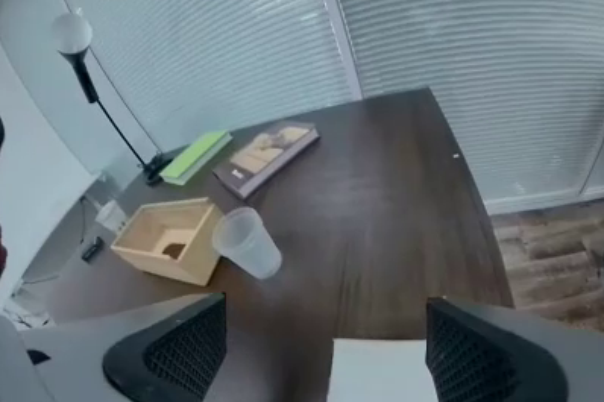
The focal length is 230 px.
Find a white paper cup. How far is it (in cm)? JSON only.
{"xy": [252, 238], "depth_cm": 26.3}
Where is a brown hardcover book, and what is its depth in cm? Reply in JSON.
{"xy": [283, 141], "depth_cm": 53.5}
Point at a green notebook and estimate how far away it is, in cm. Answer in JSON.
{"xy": [208, 144], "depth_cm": 70.9}
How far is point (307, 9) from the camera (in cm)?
59.7
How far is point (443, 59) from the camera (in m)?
0.623
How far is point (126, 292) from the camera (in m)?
0.371
